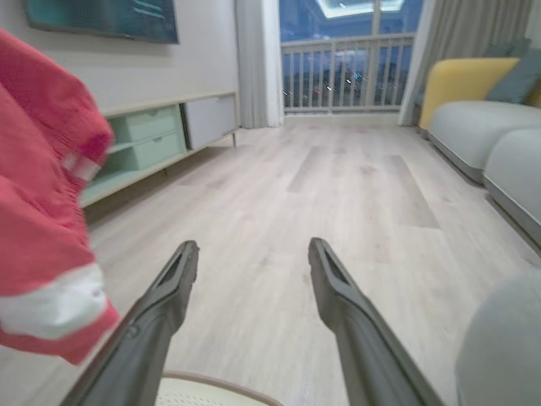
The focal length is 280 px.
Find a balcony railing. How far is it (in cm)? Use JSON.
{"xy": [345, 72], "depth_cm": 381.0}
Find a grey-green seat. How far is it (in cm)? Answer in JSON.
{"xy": [535, 354], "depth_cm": 31.3}
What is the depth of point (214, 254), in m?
1.120
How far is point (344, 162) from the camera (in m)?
2.174
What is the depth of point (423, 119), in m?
2.728
